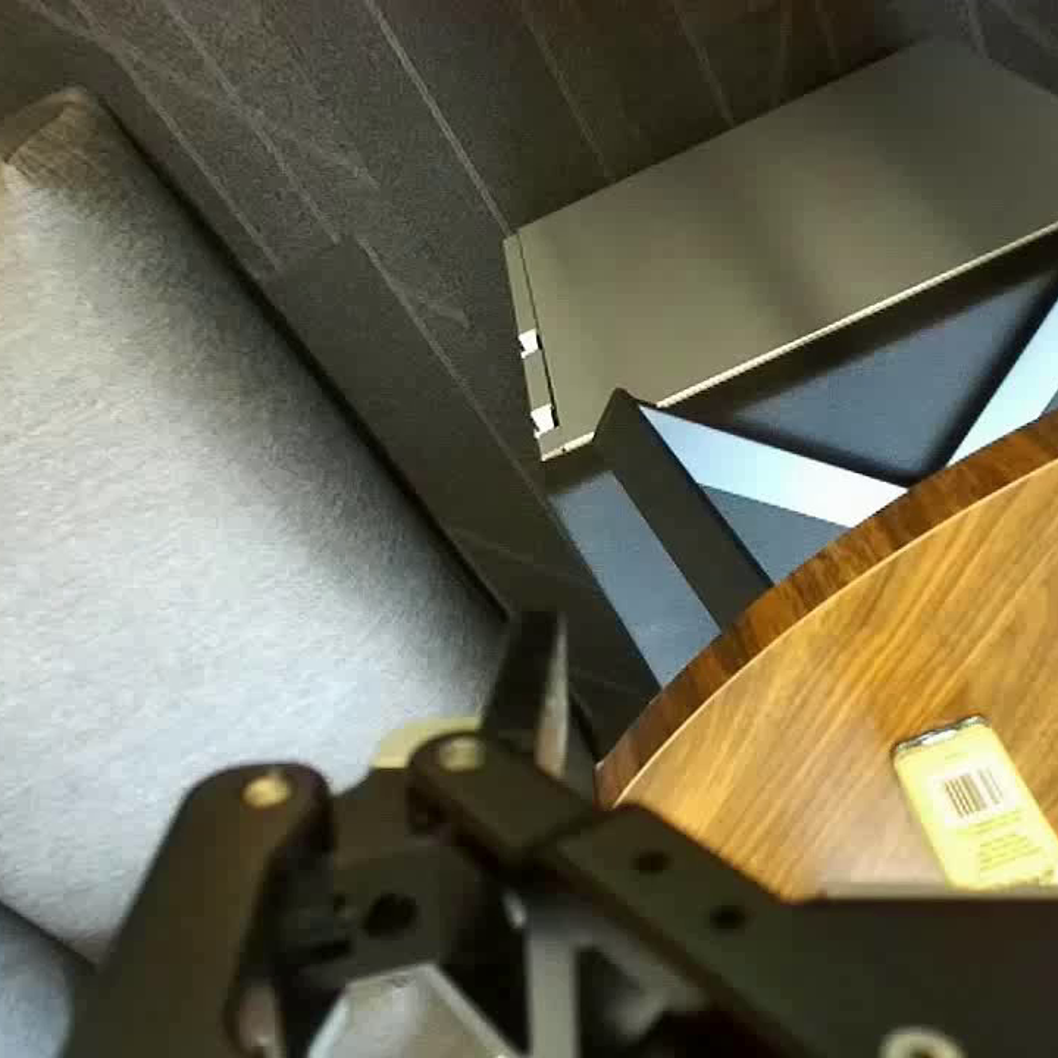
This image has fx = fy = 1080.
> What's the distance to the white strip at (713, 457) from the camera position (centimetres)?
approximately 86.4 centimeters
